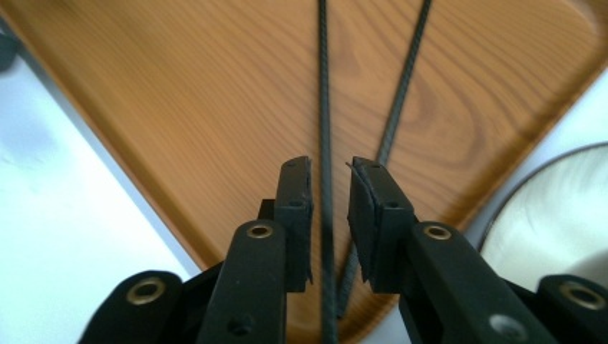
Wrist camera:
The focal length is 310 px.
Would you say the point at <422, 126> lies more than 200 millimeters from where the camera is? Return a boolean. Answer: False
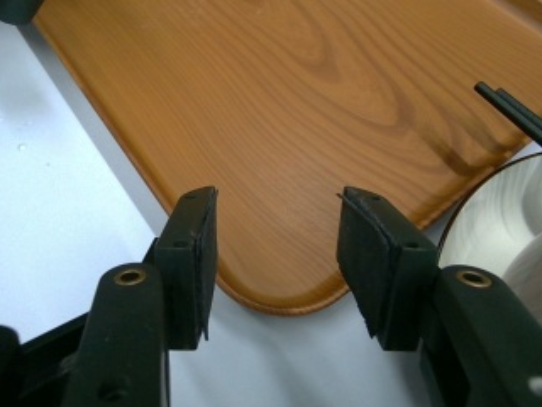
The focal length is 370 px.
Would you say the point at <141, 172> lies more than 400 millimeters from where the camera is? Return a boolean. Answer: False
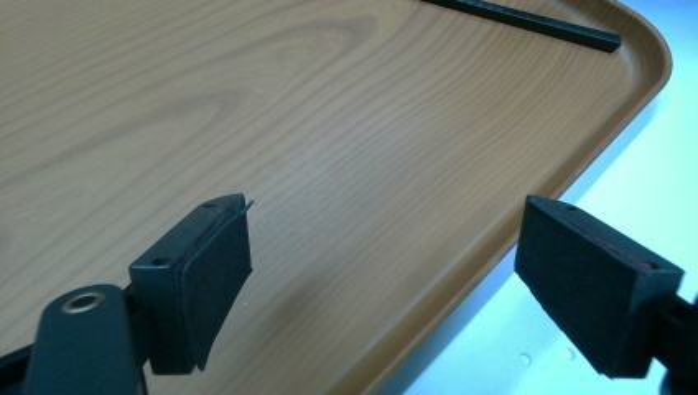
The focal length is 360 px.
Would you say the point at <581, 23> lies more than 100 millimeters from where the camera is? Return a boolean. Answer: True
